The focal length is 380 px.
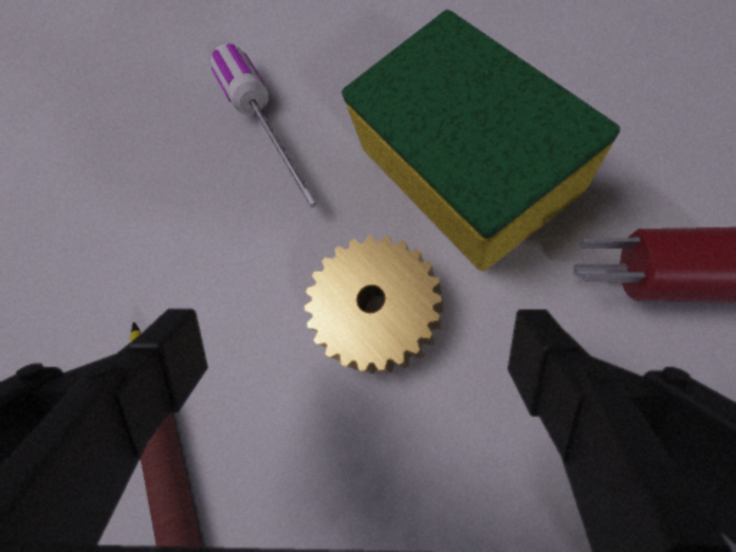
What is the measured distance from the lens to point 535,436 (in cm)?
13.8

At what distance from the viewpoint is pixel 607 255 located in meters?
0.152

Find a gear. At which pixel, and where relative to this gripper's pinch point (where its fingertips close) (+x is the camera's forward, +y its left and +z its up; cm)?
(362, 285), offset (4.1, -0.2, 1.5)

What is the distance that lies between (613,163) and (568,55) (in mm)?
64

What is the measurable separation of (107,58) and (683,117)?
351mm

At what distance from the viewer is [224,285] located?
189 millimetres

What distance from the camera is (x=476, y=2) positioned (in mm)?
210

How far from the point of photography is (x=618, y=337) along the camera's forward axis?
142 mm

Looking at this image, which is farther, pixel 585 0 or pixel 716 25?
pixel 585 0

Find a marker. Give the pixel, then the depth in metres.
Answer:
[167, 486], 0.150 metres

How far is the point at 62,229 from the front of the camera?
0.227 metres

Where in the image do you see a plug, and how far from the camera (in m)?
[670, 265], 0.122 m

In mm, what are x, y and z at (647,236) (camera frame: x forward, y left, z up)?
(127, -94, 13)

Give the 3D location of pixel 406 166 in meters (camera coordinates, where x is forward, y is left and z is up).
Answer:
(0.149, -0.015, 0.043)

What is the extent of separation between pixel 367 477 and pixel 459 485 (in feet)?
0.113

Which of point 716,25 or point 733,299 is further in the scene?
point 716,25

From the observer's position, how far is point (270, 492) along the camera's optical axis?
0.500 ft

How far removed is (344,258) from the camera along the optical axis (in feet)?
0.521

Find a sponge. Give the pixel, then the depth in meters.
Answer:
(476,135), 0.136 meters

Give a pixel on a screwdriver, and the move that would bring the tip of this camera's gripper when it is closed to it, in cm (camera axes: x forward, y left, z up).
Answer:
(250, 98), offset (9.4, 6.0, 11.6)

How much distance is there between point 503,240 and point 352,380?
0.082m

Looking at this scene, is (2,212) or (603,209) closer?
(603,209)
